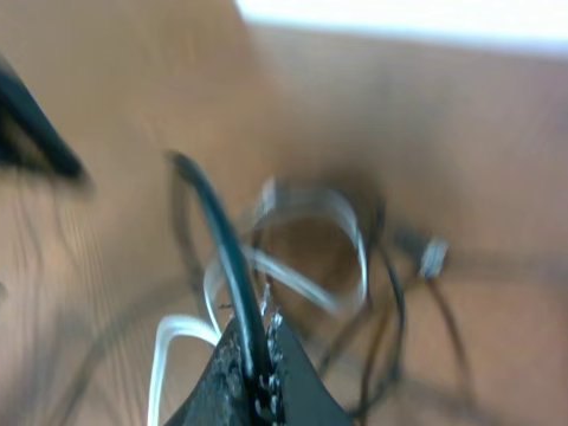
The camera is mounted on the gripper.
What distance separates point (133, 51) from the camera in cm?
77.0 cm
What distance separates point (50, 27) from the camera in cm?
67.1 cm
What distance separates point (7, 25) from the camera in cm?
63.4 cm
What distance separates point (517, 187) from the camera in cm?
30.5 cm
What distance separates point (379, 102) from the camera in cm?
44.1 cm
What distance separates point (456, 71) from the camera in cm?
42.3 cm
